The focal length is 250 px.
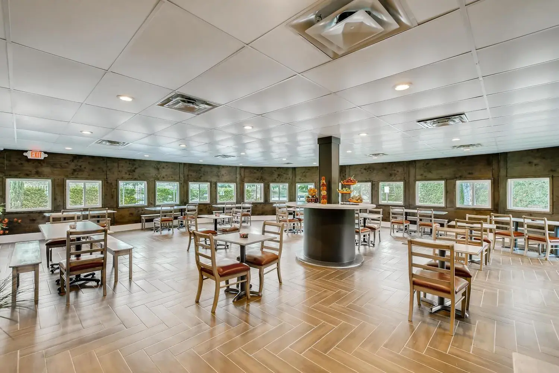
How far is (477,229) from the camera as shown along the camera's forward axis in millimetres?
5004

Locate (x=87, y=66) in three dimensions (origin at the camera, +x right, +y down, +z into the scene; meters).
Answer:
(-1.84, -1.15, 2.41)

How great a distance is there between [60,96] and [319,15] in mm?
3359

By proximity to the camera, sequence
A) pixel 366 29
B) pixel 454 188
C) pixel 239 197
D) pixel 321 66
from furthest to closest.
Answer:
pixel 239 197, pixel 454 188, pixel 321 66, pixel 366 29

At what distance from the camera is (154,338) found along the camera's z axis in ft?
8.40

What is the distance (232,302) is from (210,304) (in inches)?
11.1

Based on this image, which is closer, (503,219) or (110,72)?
(110,72)

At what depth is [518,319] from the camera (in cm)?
301

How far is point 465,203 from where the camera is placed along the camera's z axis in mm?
8805

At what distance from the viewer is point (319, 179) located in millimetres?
5527

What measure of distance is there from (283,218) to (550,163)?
7932mm

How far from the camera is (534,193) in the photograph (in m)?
7.46

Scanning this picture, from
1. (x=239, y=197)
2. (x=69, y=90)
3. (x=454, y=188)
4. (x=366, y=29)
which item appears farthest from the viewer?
(x=239, y=197)

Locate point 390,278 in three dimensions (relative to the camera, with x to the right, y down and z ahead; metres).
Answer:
(1.93, 1.60, 4.38)

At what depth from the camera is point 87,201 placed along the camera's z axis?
864 cm

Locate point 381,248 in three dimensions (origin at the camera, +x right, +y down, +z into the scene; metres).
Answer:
(2.69, 1.63, 6.60)

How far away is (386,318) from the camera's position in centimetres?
299

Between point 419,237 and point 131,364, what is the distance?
8059mm

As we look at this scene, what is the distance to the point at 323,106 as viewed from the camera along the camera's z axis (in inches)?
141

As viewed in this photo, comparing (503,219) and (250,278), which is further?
(503,219)

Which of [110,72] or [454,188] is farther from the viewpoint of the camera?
[454,188]

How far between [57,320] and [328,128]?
483 cm

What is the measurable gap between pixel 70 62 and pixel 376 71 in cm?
290
